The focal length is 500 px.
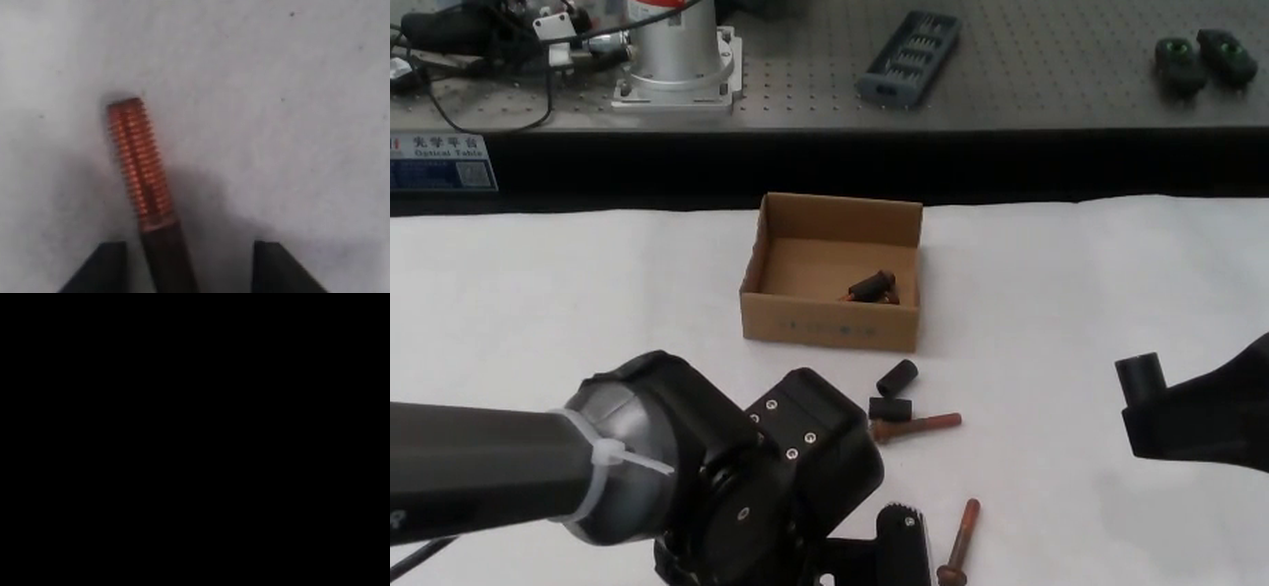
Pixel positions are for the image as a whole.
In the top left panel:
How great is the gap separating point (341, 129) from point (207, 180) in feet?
0.126

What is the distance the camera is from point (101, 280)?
0.312 feet

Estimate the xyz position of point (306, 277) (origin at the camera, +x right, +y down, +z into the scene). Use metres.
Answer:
(0.021, 0.025, 0.098)

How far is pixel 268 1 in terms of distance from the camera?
0.129 metres

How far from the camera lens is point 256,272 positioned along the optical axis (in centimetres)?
11.1

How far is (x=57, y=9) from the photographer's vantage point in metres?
0.124

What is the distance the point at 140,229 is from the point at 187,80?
40 mm

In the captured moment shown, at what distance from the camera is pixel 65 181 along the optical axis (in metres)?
0.130

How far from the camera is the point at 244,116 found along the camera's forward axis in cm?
13.3

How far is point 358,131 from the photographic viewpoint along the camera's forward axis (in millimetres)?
136

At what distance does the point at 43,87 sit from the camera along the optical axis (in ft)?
0.414

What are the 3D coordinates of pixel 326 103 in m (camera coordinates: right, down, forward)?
(0.035, -0.011, 0.134)

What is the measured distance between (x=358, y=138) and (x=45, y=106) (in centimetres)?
8.3

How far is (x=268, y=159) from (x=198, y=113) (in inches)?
0.89

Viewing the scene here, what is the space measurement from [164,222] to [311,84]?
5.3 cm

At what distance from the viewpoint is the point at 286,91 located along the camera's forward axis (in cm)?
13.3

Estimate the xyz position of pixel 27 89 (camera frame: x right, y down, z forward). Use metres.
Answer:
(-0.042, -0.014, 0.126)

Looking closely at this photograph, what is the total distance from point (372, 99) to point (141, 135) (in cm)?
6.3
